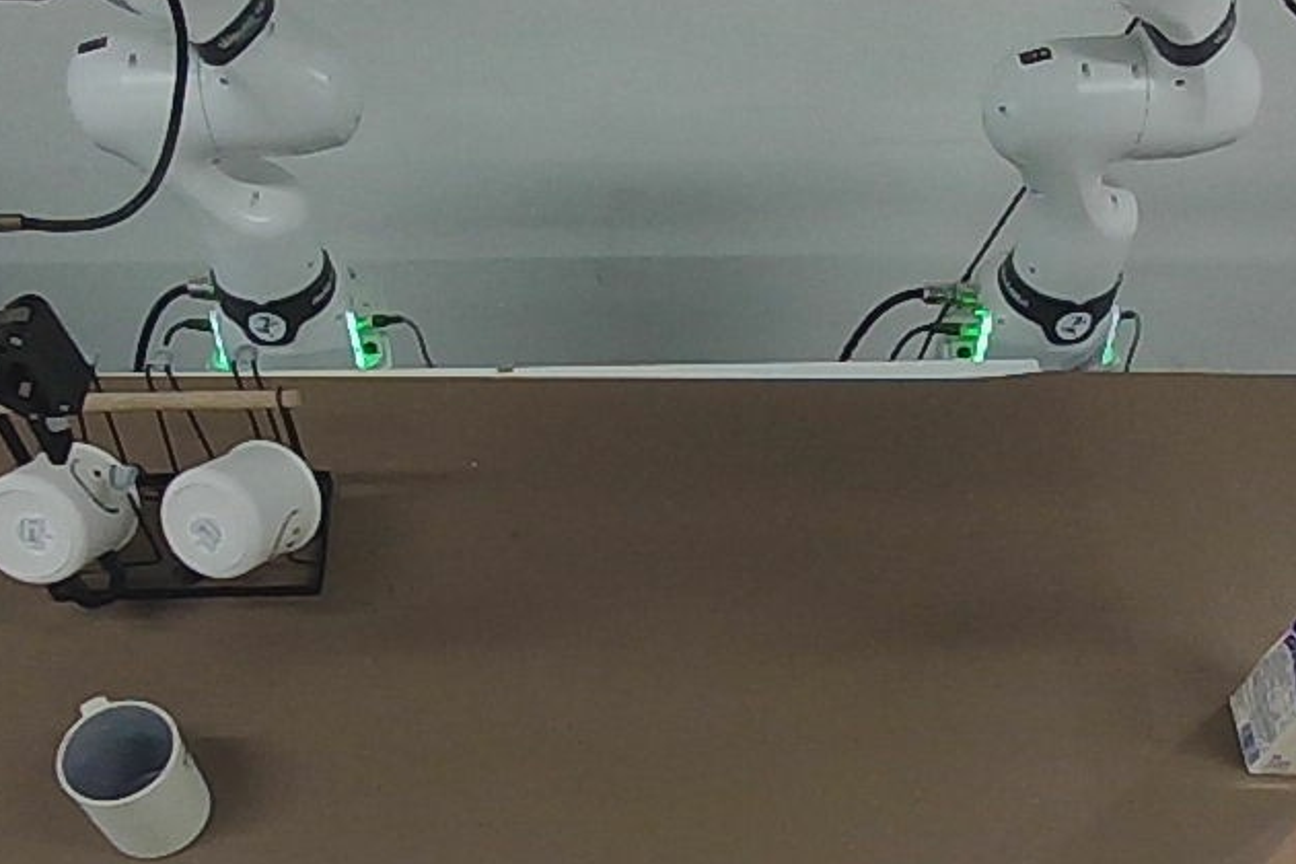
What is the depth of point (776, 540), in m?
1.134
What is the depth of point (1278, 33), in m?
1.633
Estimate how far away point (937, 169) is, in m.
1.780
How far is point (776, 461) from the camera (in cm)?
118.8
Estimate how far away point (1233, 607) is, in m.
1.087
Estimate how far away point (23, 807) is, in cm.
96.2
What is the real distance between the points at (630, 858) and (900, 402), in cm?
55.1
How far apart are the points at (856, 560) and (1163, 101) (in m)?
0.485
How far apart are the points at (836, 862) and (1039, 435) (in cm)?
49.8
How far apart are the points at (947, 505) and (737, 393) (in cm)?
23.7
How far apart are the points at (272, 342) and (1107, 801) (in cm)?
91.6
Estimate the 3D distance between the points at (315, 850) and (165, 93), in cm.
65.6
